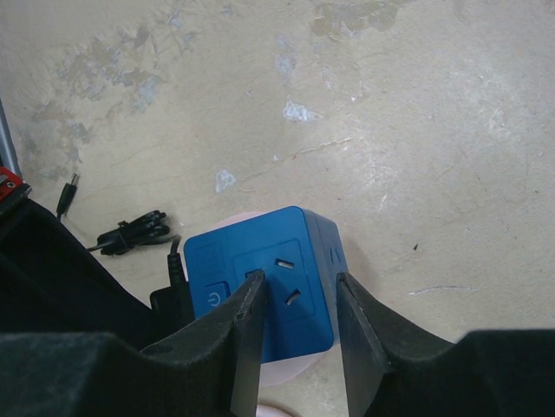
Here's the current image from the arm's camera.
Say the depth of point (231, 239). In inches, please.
It's about 6.4 in away.
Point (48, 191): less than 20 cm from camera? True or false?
False
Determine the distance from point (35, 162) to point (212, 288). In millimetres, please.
Best guess: 283 mm.
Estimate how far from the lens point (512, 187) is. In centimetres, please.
The camera is 19.8 cm from point (512, 187).
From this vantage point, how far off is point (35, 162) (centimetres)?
35.6 cm, roughly.
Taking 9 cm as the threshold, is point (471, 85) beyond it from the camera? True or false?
True
